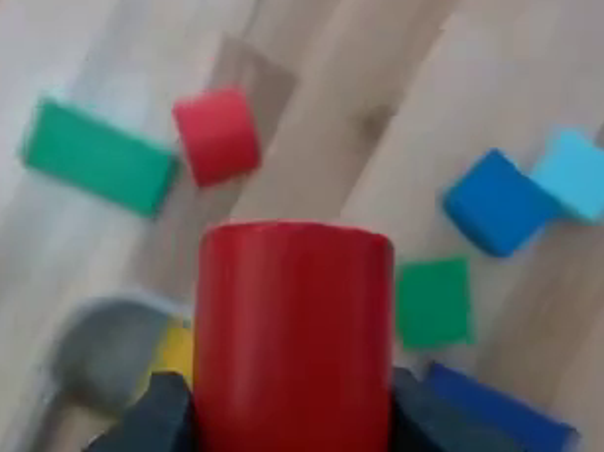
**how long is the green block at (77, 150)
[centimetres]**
6.3 cm.

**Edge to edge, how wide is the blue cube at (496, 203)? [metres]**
0.038 m.

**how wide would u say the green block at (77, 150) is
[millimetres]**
28 mm.

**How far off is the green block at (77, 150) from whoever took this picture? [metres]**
0.269 m.

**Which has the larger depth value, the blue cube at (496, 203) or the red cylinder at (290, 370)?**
The blue cube.

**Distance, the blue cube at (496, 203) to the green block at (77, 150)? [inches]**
7.0 in.

